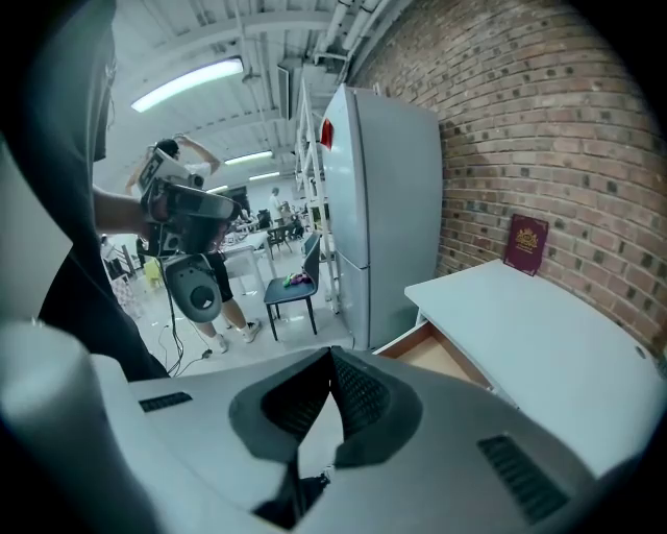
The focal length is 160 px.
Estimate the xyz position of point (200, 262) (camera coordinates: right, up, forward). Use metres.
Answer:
(-0.827, 0.037, 0.817)

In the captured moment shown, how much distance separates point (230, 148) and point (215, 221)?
4.253m

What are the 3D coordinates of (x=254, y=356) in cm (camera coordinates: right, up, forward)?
(-61.4, -69.5, 107.4)

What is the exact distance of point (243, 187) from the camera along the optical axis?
3.494 metres

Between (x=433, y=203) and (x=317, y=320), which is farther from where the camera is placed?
(x=317, y=320)

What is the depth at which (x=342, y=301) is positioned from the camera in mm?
1309

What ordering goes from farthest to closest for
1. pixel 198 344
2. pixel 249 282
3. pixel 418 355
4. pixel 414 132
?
pixel 249 282
pixel 198 344
pixel 414 132
pixel 418 355

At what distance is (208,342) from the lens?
1.168 meters

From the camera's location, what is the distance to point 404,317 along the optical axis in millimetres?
993

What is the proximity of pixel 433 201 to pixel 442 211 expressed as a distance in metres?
0.160

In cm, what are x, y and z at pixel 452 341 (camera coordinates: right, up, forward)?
(26.6, -16.3, 28.1)

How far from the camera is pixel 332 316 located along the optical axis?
4.726 ft

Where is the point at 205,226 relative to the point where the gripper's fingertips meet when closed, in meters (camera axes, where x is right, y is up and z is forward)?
(-0.175, 0.112, 0.080)

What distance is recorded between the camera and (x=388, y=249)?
758mm

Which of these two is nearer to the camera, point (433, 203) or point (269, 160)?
point (433, 203)

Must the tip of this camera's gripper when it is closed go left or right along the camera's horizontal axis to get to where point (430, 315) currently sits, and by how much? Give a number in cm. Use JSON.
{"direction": "right", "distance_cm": 25.2}

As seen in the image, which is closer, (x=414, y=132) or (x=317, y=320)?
(x=414, y=132)

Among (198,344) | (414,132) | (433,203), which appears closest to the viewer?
(414,132)

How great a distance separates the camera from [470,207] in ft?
2.068

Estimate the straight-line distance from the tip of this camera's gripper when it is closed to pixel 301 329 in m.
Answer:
1.337

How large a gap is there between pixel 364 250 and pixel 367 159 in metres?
0.405

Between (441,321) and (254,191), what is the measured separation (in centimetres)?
445.8

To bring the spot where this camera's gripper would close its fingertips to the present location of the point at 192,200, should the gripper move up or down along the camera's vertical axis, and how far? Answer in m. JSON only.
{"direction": "up", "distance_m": 0.137}

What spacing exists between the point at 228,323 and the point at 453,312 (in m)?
1.762

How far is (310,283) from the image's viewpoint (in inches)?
46.78

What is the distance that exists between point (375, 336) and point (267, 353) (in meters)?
0.838

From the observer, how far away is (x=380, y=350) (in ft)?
1.577
